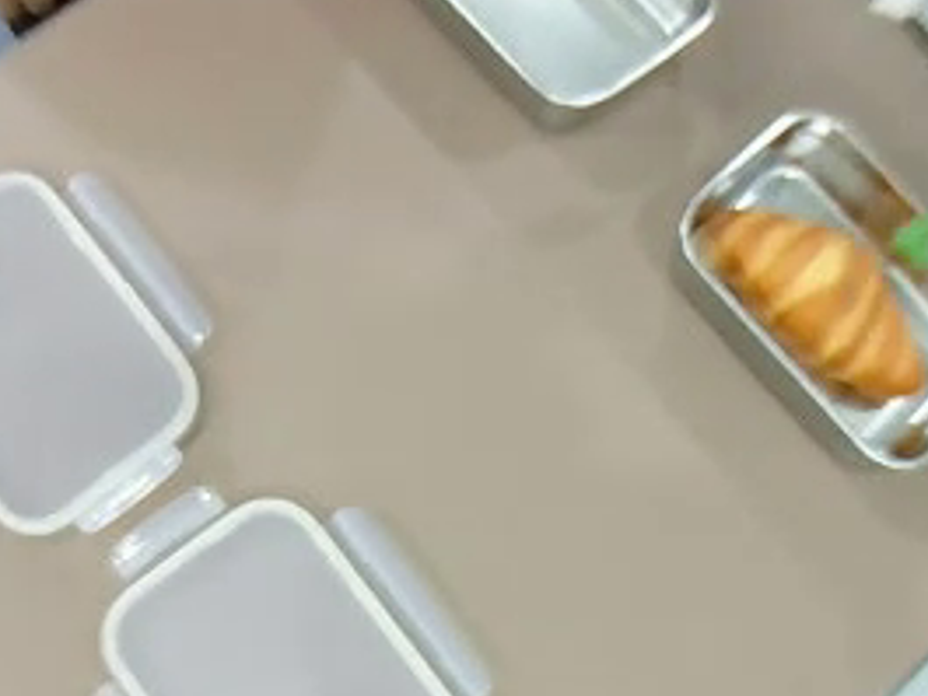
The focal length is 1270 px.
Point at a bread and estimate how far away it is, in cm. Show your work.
Pixel: (807, 278)
Opposite edges: (743, 209), (913, 391)
Span in pixels = sqrt((913 - 743)^2 + (391 - 209)^2) = 249 px
Physical span: about 13.7 cm
Depth = focal length * physical span / span in pixels = 1270 * 13.7 / 249 = 69.9 cm
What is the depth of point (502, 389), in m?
0.67
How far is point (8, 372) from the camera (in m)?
0.65
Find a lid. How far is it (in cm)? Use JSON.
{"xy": [22, 348], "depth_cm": 64.8}
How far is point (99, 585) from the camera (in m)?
0.64
